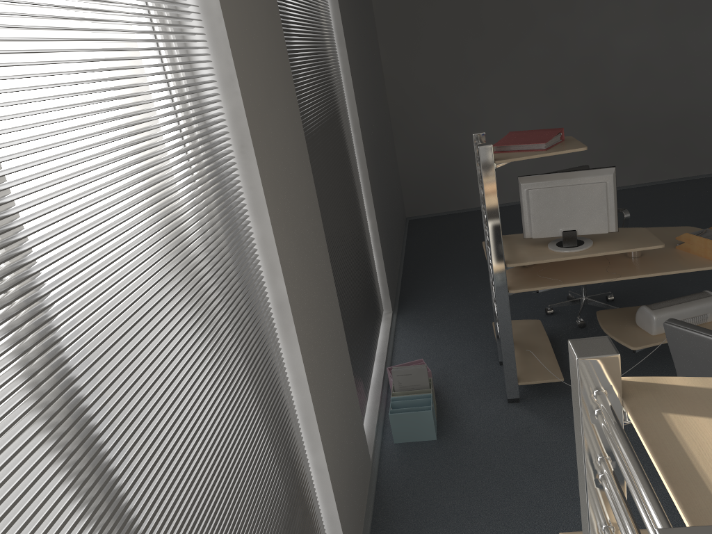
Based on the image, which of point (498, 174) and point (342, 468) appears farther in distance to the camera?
point (498, 174)

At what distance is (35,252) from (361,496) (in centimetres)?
233

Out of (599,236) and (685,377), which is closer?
(685,377)

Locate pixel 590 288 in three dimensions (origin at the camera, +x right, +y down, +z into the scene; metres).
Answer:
(1.93, 0.17, 5.08)

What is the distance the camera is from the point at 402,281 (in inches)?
236

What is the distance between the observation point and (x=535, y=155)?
3.21 metres

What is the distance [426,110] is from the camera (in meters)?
7.63

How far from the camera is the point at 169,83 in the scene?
187 centimetres

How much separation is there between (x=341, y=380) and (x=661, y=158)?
6266 mm

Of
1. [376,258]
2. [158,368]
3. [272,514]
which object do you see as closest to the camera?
[158,368]

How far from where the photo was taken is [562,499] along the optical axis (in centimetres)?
290

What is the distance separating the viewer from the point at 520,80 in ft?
24.2

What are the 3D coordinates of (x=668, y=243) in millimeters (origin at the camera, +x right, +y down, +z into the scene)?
(1890, -145, 3730)

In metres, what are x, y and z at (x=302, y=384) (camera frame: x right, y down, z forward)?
(-0.20, 0.44, 2.30)

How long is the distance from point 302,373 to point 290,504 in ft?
1.48

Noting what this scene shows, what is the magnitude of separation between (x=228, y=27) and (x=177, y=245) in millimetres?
812

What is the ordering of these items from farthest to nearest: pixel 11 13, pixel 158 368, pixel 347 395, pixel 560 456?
pixel 560 456
pixel 347 395
pixel 158 368
pixel 11 13

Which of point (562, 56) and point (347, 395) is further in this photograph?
point (562, 56)

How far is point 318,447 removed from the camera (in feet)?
7.83

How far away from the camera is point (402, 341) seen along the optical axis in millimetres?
4780

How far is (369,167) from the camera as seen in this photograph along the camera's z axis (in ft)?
16.3

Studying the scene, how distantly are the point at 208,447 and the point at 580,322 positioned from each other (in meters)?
3.50

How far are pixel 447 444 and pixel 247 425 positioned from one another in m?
1.92
